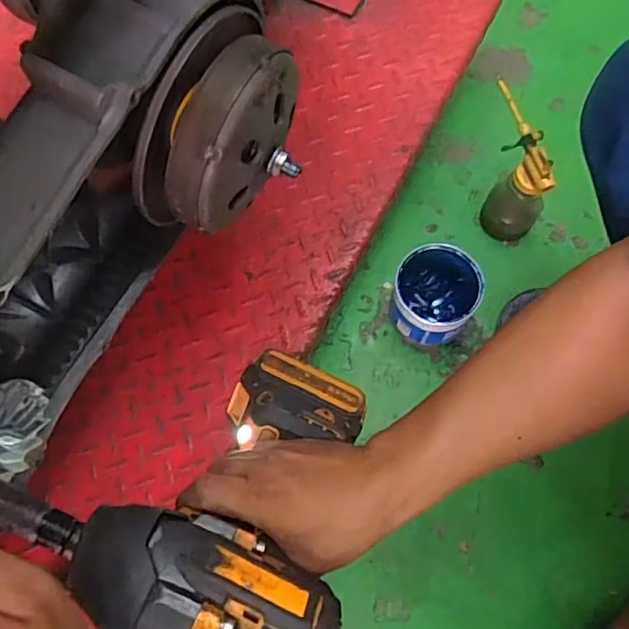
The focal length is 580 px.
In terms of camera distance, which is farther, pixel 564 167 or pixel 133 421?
pixel 564 167

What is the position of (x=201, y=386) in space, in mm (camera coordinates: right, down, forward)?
(-114, 72, 587)

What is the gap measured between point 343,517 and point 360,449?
0.182 ft

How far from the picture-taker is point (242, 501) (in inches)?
14.54

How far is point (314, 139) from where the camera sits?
673 millimetres

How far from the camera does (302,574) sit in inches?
14.80

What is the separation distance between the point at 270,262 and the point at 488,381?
317 mm

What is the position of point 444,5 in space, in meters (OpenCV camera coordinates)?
(0.161, -0.383, 0.721)

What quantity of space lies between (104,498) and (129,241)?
25.5cm

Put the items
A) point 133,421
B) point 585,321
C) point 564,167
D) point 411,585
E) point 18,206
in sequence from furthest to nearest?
point 564,167 → point 411,585 → point 133,421 → point 585,321 → point 18,206

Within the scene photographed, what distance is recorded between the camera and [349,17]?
0.725m

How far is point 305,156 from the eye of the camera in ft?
2.189

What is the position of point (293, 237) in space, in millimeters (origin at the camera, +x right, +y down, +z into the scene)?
(-23, -84, 637)

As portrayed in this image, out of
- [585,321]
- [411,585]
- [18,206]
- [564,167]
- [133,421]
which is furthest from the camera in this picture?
[564,167]

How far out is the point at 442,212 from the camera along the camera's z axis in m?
0.800

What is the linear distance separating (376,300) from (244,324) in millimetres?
222

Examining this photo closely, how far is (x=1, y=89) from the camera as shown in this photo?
0.713 metres

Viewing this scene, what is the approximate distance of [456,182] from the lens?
0.809 meters

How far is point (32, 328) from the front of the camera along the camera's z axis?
1.440 feet

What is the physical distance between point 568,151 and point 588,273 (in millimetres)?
498

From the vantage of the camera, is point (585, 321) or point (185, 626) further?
point (585, 321)

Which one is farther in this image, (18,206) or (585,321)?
(585,321)

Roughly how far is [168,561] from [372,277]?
0.512 meters
